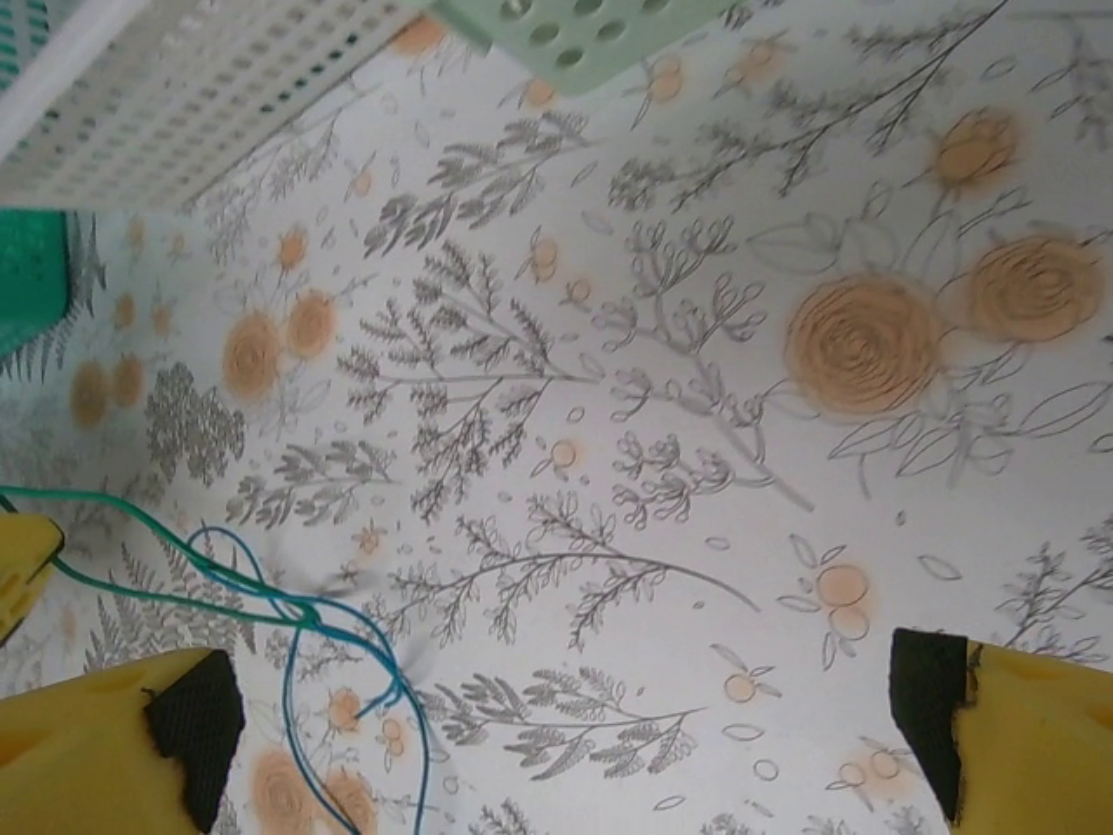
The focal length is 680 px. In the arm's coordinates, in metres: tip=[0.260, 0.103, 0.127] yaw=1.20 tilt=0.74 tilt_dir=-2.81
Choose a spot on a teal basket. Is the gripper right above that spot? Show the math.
Teal basket: at (574, 44)
Spot straight below the gripper: (775, 575)
Offset right in the image ≈ -0.042 m
Offset up in the image ≈ 0.158 m
Image right, in the arm's axes = (cos(yaw), sin(yaw)) = (cos(1.20), sin(1.20)) = (0.362, 0.932)
Image up, in the arm's axes = (-sin(yaw), cos(yaw)) = (-0.932, 0.362)
Move = offset right * image right + offset up * image up = -0.042 * (0.362, 0.932) + 0.158 * (-0.932, 0.362) = (-0.162, 0.018) m
Target = tip + move = (0.260, 0.103) + (-0.162, 0.018) = (0.098, 0.121) m
Distance to move = sqrt((-0.162)^2 + 0.018^2) = 0.163 m
Lined up (within 0.02 m)? 0.163 >= 0.02, so no
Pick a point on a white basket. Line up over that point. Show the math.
White basket: at (133, 100)
Spot straight below the gripper: (775, 575)
Offset right in the image ≈ -0.198 m
Offset up in the image ≈ 0.168 m
Image right, in the arm's axes = (cos(yaw), sin(yaw)) = (cos(1.20), sin(1.20)) = (0.362, 0.932)
Image up, in the arm's axes = (-sin(yaw), cos(yaw)) = (-0.932, 0.362)
Move = offset right * image right + offset up * image up = -0.198 * (0.362, 0.932) + 0.168 * (-0.932, 0.362) = (-0.228, -0.124) m
Target = tip + move = (0.260, 0.103) + (-0.228, -0.124) = (0.032, -0.021) m
Distance to move = sqrt((-0.228)^2 + (-0.124)^2) = 0.260 m
Lined up before moving (within 0.02 m)? 0.260 >= 0.02, so no
